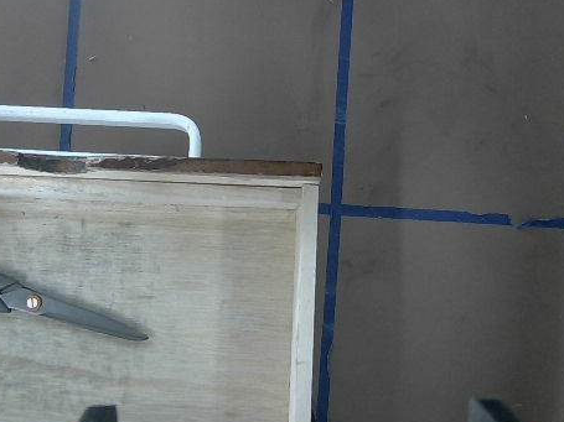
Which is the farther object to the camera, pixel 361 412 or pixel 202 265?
pixel 361 412

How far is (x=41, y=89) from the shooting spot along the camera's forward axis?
498 millimetres

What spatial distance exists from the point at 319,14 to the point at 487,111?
0.170 meters

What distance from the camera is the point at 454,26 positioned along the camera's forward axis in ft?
1.680

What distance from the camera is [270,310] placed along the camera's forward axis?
39.3cm

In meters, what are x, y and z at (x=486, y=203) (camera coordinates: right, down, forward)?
(0.178, -0.007, 0.514)

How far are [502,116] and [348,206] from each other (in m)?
0.155

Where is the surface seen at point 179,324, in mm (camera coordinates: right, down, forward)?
(-70, 78, 388)

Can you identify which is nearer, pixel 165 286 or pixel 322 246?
pixel 165 286

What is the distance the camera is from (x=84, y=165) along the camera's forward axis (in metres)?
0.340

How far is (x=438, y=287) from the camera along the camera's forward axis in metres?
0.513

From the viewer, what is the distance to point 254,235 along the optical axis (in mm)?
398

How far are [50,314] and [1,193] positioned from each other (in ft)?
0.300

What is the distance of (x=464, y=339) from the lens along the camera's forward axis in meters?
0.514

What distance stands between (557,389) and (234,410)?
0.302 meters

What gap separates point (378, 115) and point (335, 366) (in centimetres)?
22.4

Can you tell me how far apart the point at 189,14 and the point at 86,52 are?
9.7 centimetres

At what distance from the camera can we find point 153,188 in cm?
36.0

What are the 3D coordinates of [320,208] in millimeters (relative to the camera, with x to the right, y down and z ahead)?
(33, -2, 509)

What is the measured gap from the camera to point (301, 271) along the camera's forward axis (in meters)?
0.352

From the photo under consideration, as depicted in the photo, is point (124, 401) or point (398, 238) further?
point (398, 238)
